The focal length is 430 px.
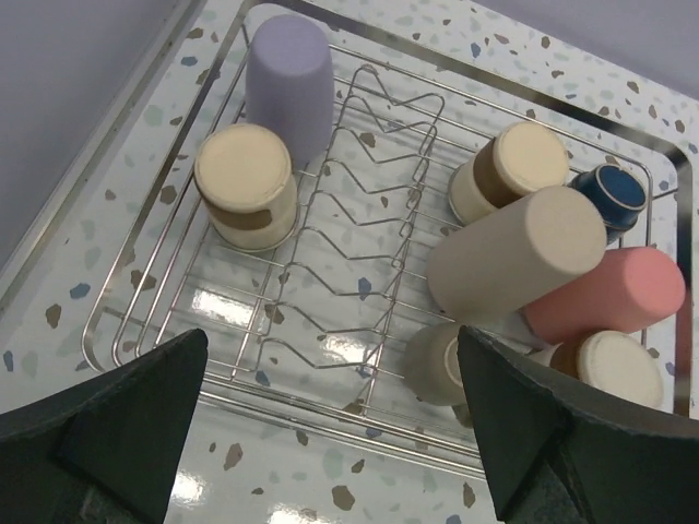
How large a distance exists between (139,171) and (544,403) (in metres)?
0.397

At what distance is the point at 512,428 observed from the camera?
0.328 feet

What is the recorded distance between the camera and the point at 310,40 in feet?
0.971

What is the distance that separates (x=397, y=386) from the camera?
1.235 ft

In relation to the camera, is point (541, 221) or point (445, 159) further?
point (445, 159)

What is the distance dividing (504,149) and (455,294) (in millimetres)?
121

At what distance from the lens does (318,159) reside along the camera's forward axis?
0.423 meters

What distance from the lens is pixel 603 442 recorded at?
0.212 ft

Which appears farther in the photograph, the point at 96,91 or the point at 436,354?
the point at 96,91

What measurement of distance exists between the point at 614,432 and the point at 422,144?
0.412 meters

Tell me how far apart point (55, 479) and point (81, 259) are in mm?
336

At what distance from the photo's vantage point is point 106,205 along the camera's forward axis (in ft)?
1.212

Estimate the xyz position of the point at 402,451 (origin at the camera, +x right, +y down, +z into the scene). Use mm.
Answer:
(39, 159, 362)

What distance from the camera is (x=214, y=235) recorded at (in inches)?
14.99

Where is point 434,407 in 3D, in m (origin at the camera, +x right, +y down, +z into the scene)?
(0.069, 0.127, 0.378)

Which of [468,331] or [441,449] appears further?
[441,449]

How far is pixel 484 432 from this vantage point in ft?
0.400
